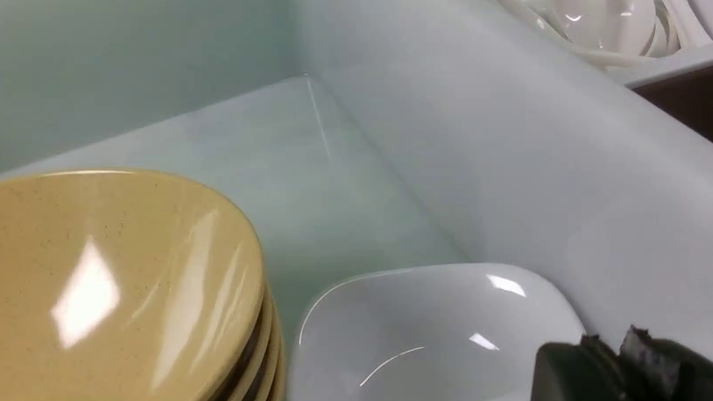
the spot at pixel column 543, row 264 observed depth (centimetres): 38.0
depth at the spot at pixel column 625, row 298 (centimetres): 32.3
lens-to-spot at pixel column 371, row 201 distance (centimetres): 52.9
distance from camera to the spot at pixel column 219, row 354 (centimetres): 26.0
